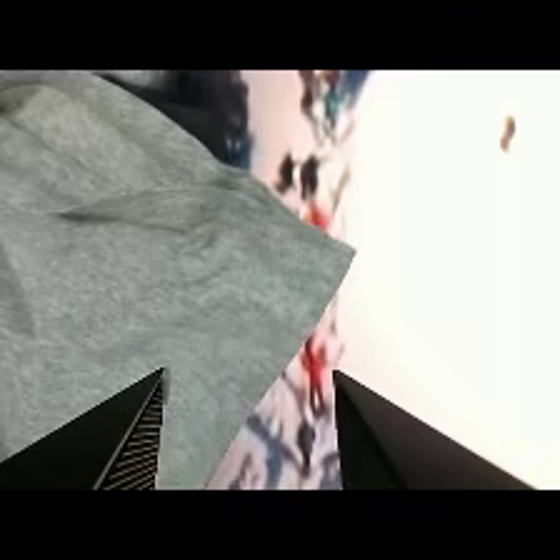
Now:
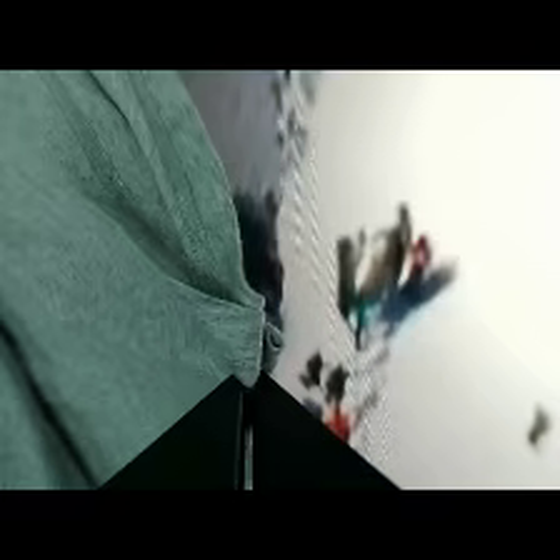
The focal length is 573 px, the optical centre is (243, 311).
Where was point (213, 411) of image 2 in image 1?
on the gripper
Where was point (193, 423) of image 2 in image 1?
on the gripper
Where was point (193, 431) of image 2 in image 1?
on the gripper
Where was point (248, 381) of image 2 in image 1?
on the gripper
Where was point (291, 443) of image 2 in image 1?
on the gripper
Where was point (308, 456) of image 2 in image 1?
on the gripper
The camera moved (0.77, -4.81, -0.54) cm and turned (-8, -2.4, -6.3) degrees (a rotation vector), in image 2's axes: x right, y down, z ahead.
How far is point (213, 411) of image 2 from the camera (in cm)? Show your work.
Match in image 1: it moves with the camera, so can't triangulate
Estimated depth ≈ 13.3 cm
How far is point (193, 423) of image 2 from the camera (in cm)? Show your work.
Match in image 1: it moves with the camera, so can't triangulate
Estimated depth ≈ 12.6 cm
